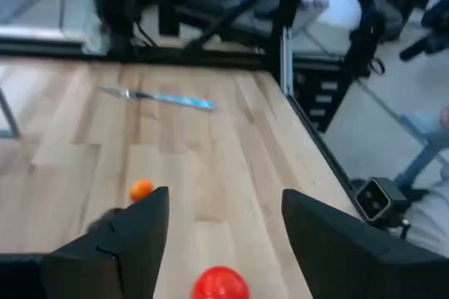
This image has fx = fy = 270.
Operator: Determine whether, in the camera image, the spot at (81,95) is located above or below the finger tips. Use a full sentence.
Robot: In the camera image, the spot at (81,95) is above the finger tips.
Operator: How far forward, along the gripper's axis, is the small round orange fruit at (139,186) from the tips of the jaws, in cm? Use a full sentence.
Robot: Ignoring sideways offset, the small round orange fruit at (139,186) is ahead of the fingertips along the gripper's pointing direction by 19.4 centimetres.
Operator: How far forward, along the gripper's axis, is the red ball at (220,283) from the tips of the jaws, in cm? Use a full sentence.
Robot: Ignoring sideways offset, the red ball at (220,283) is ahead of the fingertips along the gripper's pointing direction by 8.6 centimetres.
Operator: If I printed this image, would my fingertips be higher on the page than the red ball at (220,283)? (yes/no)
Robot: Yes.
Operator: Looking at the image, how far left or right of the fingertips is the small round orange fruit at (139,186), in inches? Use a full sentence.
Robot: To line the gripper up with the small round orange fruit at (139,186), it needs to move 3.4 inches to the left.
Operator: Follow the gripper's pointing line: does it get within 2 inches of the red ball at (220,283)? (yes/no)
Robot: No
